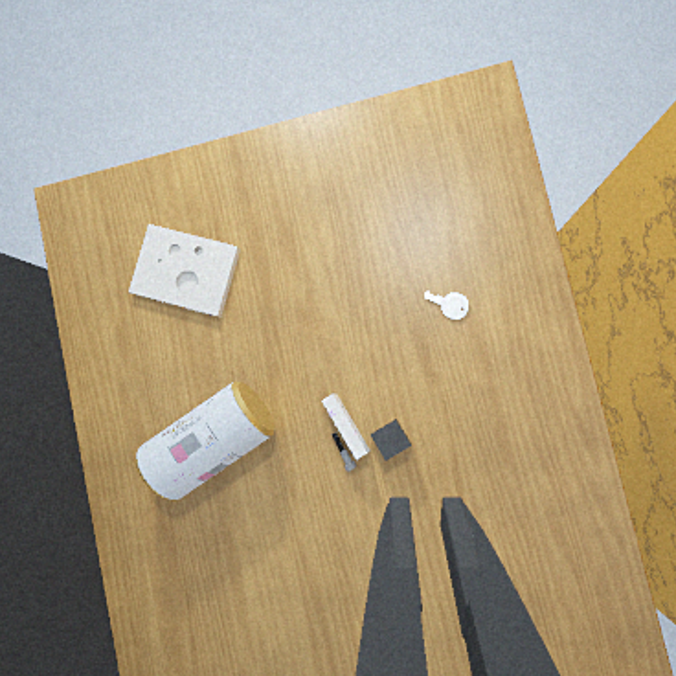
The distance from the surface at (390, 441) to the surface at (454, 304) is 16 centimeters.
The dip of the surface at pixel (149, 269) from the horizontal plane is 1°.
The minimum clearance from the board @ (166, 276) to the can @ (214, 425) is 8 centimeters.
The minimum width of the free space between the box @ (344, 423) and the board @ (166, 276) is 15 centimeters.
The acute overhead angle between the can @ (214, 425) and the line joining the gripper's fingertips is 34°.
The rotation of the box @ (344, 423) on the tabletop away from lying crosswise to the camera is 59°.
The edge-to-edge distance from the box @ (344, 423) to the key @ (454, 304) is 14 centimeters.
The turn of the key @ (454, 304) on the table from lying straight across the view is 24°.
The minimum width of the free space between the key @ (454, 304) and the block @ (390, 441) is 12 centimeters.
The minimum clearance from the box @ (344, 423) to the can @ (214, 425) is 6 centimeters.
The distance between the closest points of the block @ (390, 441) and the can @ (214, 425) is 10 centimeters.
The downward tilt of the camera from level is 79°.
